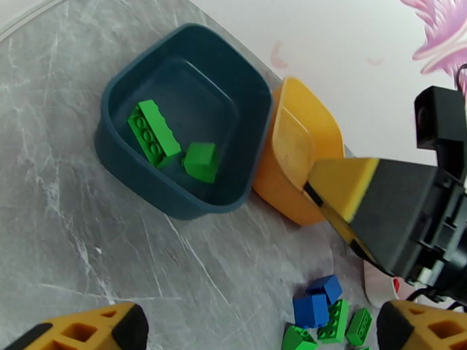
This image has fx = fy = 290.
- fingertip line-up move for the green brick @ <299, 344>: right: 3.8 cm / down: 21.3 cm
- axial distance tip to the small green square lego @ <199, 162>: 20.9 cm
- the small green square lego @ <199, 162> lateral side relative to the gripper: left
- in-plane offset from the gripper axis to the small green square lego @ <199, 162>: left: 6.8 cm / down: 3.4 cm
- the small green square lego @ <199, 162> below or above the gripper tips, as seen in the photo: above
